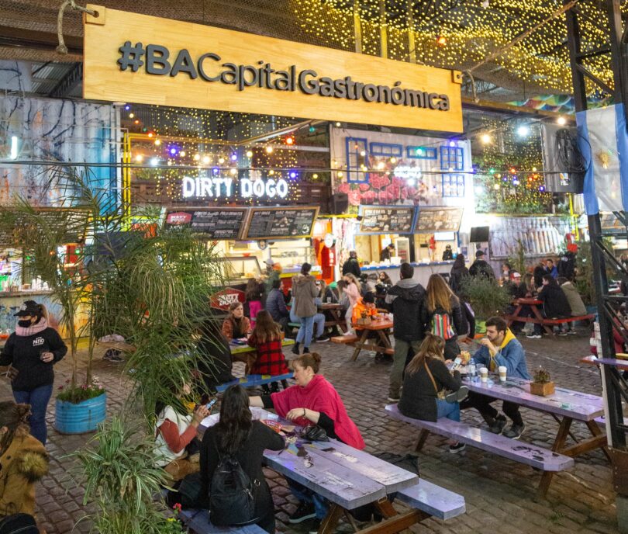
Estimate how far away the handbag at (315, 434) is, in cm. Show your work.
Edge pixels: (301, 436), (327, 435)
Physical size ≈ 20.7 cm
Size in pixels = √((327 − 301)² + (436 − 435)²) = 26 px
Focal length ≈ 530 px
Distance from the camera = focal length × physical size / size in pixels = 530 × 20.7 / 26 = 422.0 cm
